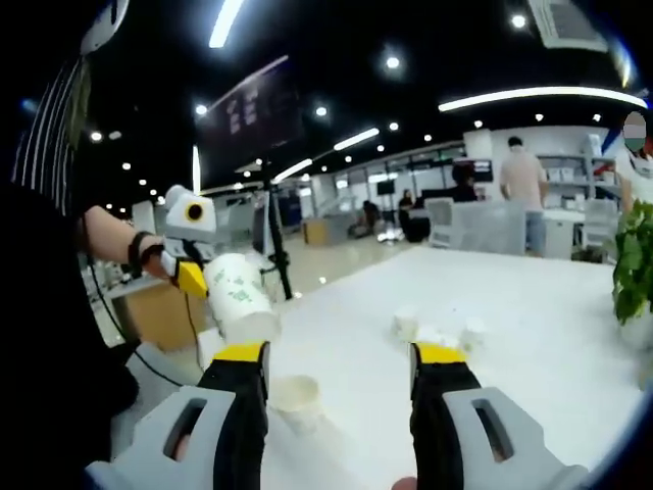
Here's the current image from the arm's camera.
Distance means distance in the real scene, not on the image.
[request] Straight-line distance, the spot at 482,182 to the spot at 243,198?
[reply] 5.53 m
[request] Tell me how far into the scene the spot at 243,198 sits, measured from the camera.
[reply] 5.46 m
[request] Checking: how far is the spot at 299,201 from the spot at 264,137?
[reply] 5.02 m
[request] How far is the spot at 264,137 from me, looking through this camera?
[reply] 0.62 m
